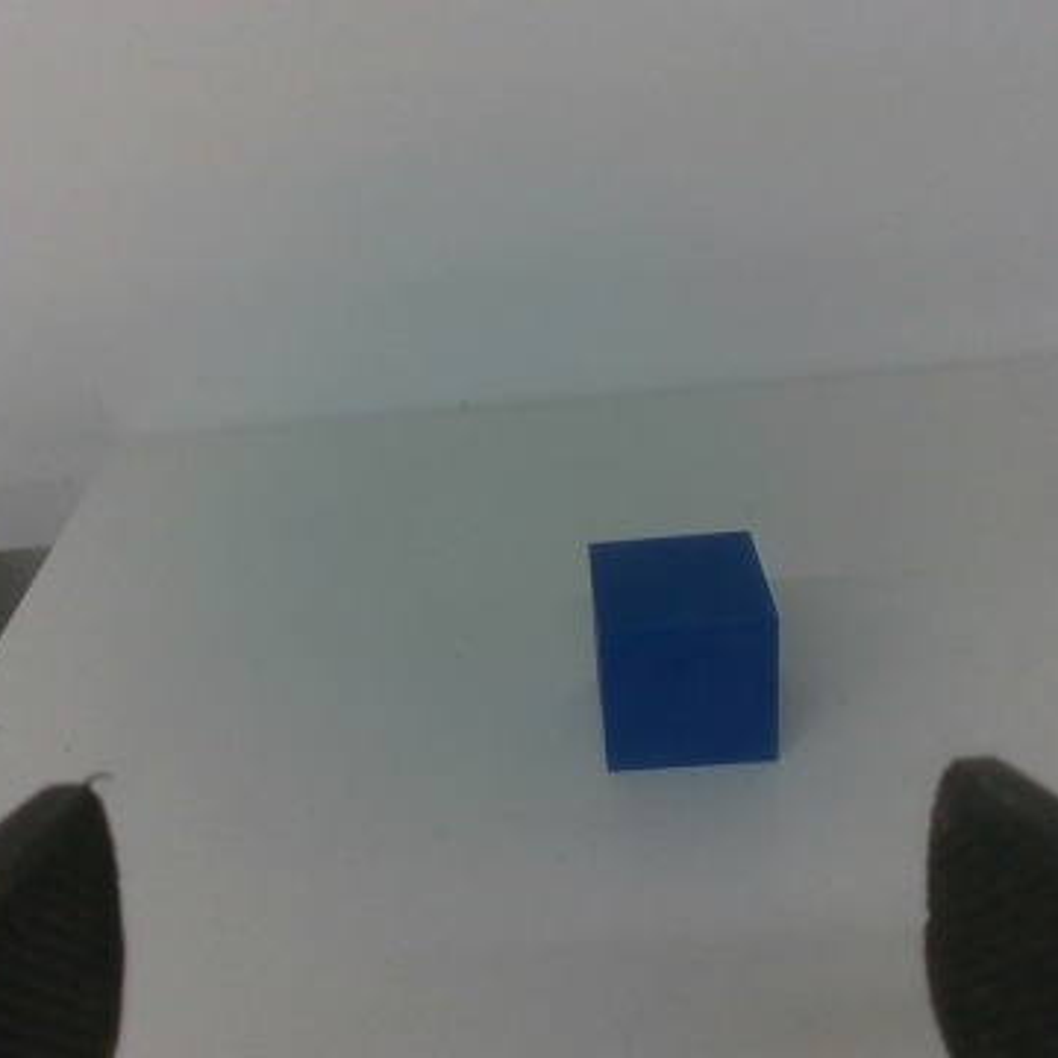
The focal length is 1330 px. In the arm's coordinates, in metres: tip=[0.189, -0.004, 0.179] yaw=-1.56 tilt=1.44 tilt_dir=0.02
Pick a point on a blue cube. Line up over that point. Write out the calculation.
Blue cube: at (683, 648)
Going straight down, the gripper lands: below the image
Gap right in the image: about 0.043 m
Gap up in the image: about 0.220 m
Image right, in the arm's axes = (cos(yaw), sin(yaw)) = (cos(-1.56), sin(-1.56)) = (0.011, -1.000)
Image up, in the arm's axes = (-sin(yaw), cos(yaw)) = (1.000, 0.011)
Move = gap right * image right + gap up * image up = 0.043 * (0.011, -1.000) + 0.220 * (1.000, 0.011) = (0.220, -0.041) m
New position = tip + move = (0.189, -0.004) + (0.220, -0.041) = (0.409, -0.045) m
Distance to move = sqrt(0.220^2 + (-0.041)^2) = 0.224 m
Lined up to begin with (within 0.02 m)? 0.224 >= 0.02, so no
